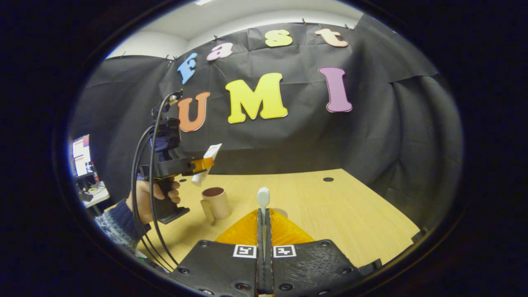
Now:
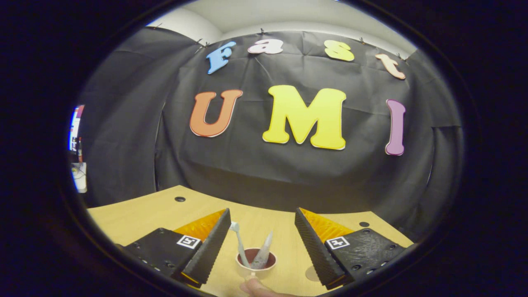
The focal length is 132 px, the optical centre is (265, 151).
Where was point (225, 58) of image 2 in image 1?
[192, 69]
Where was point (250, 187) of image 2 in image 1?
[228, 158]
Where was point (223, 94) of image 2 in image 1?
[197, 97]
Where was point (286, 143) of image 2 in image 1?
[245, 121]
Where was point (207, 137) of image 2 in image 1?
[193, 131]
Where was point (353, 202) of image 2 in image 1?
[313, 157]
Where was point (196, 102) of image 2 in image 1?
[179, 108]
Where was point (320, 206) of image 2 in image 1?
[284, 165]
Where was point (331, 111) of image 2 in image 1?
[272, 89]
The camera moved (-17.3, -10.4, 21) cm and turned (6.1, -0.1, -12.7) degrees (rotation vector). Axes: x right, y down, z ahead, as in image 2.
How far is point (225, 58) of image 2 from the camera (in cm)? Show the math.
In image 1: (192, 69)
Lens distortion: too large to triangulate
Depth ~ 69.6 cm
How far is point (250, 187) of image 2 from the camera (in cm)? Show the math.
In image 1: (228, 158)
Lens distortion: too large to triangulate
Depth ~ 57.3 cm
